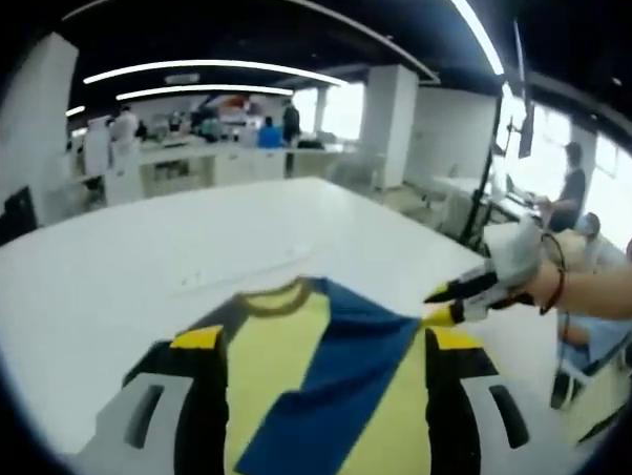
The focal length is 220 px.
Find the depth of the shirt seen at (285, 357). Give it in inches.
About 9.9 inches.

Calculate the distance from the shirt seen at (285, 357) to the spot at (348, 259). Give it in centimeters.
About 27.7 centimeters.

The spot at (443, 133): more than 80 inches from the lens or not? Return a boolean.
True

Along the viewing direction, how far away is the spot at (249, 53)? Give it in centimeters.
About 337.2 centimeters.

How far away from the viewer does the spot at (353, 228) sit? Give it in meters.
About 0.626 meters.

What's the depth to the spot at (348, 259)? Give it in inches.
About 19.0 inches.

